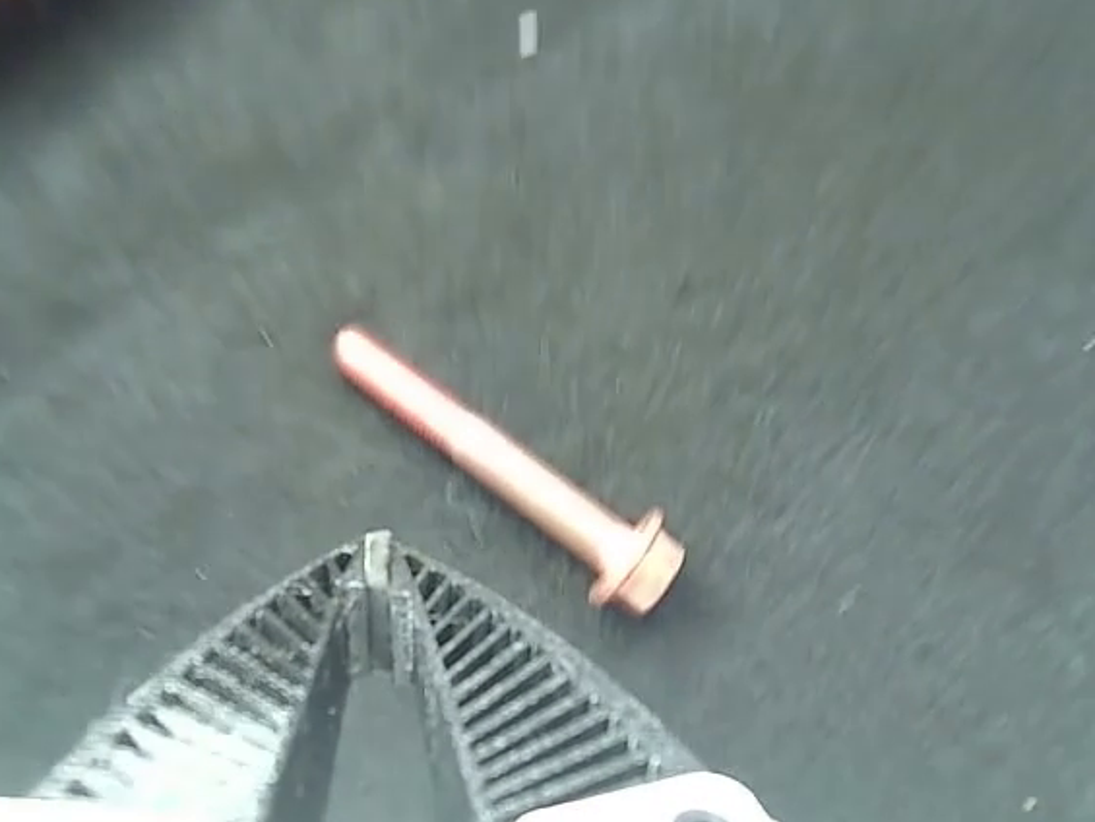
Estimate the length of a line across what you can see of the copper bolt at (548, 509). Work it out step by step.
Physical size ≈ 6.2 cm
Edge pixels: (382, 408), (670, 583)
Size in the image = √((670 - 382)² + (583 - 408)²) = 337 px
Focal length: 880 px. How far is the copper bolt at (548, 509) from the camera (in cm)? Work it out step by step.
Depth = focal length × physical size / size in the image = 880 × 6.2 / 337 = 16.2 cm
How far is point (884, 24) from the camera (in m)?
0.180
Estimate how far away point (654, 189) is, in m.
0.175
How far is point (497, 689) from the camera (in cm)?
9.6
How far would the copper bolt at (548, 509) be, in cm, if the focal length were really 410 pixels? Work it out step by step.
Depth = focal length × physical size / size in the image = 410 × 6.2 / 337 = 7.5 cm
